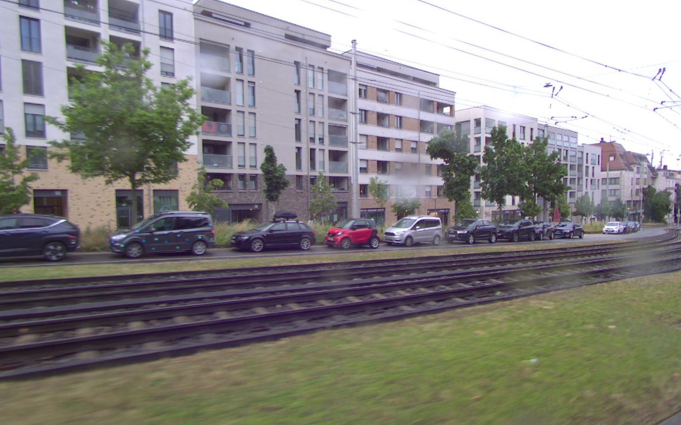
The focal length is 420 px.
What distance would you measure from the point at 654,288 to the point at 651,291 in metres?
0.44

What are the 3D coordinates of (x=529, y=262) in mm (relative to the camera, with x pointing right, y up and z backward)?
(6055, -1560, -13597)

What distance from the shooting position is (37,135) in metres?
29.6

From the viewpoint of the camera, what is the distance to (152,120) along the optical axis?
16.5 metres

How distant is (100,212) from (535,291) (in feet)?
108

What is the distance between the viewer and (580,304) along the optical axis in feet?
21.5

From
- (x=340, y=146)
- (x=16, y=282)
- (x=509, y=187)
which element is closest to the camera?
(x=16, y=282)

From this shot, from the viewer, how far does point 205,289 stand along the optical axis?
27.8 feet

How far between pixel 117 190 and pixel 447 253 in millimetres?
27880

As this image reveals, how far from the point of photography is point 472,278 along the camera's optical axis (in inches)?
408

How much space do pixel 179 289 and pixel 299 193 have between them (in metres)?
36.6

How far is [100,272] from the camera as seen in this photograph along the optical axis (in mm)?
9910

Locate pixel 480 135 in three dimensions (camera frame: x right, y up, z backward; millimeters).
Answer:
(22679, 12084, -68744)

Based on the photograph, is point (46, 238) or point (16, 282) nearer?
point (16, 282)

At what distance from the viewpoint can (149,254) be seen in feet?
55.1

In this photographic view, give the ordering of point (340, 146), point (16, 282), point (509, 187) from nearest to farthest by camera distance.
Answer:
point (16, 282) → point (509, 187) → point (340, 146)

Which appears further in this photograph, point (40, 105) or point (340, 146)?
point (340, 146)

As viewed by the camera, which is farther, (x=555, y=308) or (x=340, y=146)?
(x=340, y=146)

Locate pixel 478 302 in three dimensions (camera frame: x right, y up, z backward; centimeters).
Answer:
(225, -142, -690)

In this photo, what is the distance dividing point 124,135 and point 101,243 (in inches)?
177

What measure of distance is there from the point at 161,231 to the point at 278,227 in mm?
5754

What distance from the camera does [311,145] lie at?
45.6 meters

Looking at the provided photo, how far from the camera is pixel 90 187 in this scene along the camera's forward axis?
3156 cm
